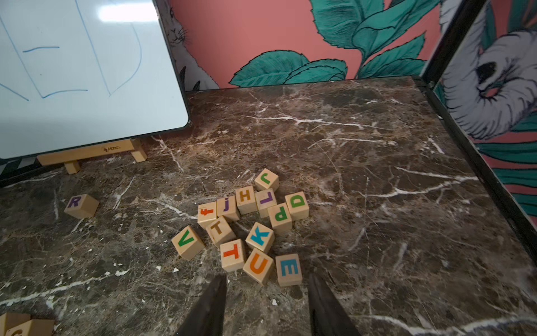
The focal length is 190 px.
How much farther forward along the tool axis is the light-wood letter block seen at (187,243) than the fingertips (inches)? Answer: 5.3 in.
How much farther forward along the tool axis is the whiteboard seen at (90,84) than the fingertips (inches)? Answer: 12.0 in.
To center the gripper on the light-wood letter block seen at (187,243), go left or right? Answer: The answer is left.
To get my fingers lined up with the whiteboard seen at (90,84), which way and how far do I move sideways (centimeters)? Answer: For the whiteboard seen at (90,84): 32.0 cm to the left.
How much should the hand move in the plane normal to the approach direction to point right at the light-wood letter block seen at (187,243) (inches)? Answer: Aligning the claw with the light-wood letter block seen at (187,243) in the gripper's frame takes 4.5 in to the left and 4.5 in down.
